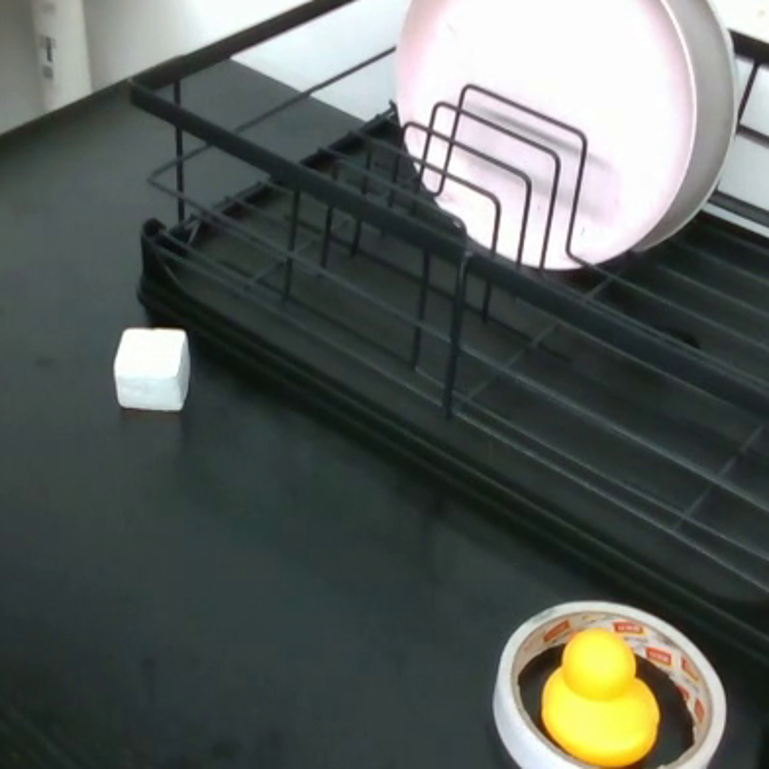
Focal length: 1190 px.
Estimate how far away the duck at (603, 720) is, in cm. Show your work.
Physical size ≈ 5.5 cm
Edge pixels: (567, 645), (625, 767)
Size in the image = √((625 - 567)² + (767 - 645)²) = 135 px
Distance = focal length × physical size / size in the image = 1190 × 5.5 / 135 = 48.5 cm
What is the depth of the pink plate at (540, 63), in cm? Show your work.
Physical size ≈ 17.2 cm
Edge pixels: (405, 126), (695, 126)
Size in the image = 695 - 405 = 290 px
Distance = focal length × physical size / size in the image = 1190 × 17.2 / 290 = 70.6 cm
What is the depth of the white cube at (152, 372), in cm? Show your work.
Physical size ≈ 4.2 cm
Edge pixels: (152, 330), (152, 409)
Size in the image = 409 - 330 = 79 px
Distance = focal length × physical size / size in the image = 1190 × 4.2 / 79 = 63.3 cm
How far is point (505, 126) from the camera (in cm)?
71.4
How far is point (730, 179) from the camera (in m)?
0.803
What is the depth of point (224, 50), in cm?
68.8
